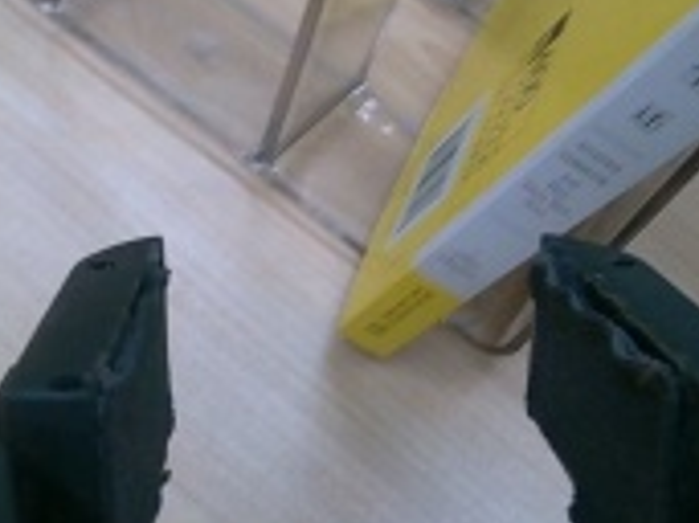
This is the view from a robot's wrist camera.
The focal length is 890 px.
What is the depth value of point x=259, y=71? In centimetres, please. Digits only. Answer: 25.9
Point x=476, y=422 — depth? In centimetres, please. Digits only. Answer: 21.9
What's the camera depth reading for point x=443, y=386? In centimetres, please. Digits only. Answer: 22.2
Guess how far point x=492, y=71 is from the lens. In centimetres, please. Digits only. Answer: 22.2
